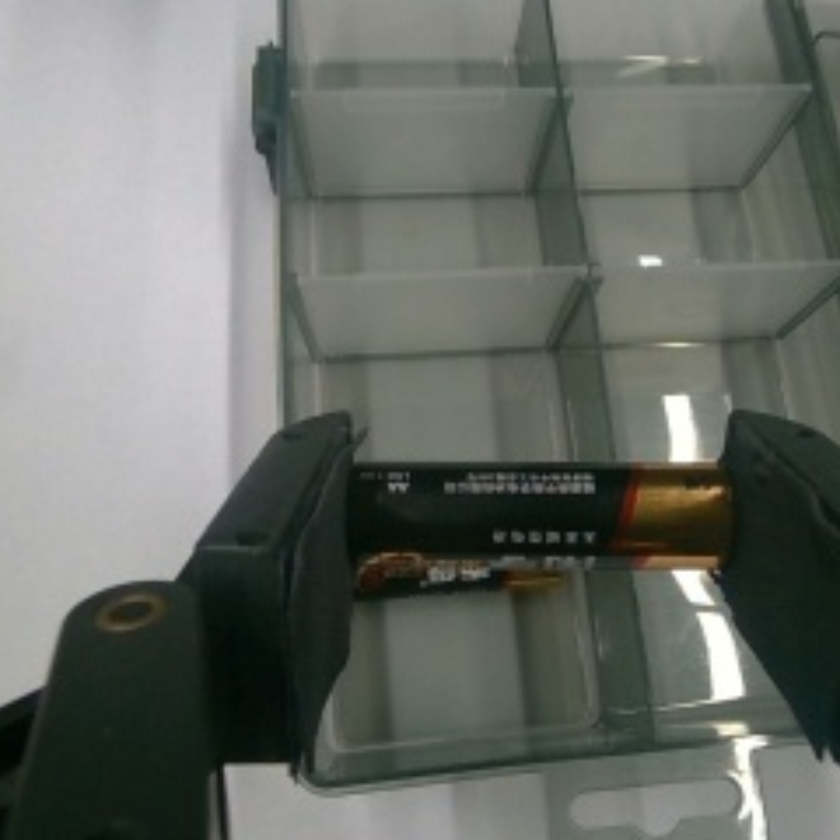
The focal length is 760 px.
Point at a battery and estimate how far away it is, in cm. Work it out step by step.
Pixel: (558, 516)
Opposite edges: (351, 516), (729, 516)
Apparent size = 729 − 351 = 378 px
True size ≈ 4.2 cm
Distance from the camera = focal length × true size / apparent size = 760 × 4.2 / 378 = 8.4 cm
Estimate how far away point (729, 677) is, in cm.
18.1
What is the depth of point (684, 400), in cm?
20.0
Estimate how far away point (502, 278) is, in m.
0.162
